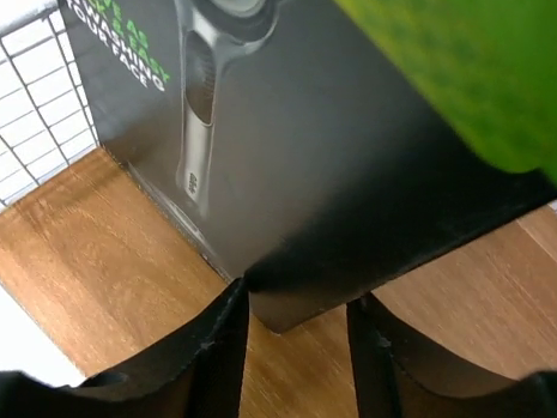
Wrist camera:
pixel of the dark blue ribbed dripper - not in this picture
camera range to the spot at (225, 292) - 13.5 cm
wooden board (x, y) - (74, 277)
greater camera distance (the spot at (309, 19), the spot at (153, 58)) - the spot at (153, 58)
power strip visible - no
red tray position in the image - no red tray visible
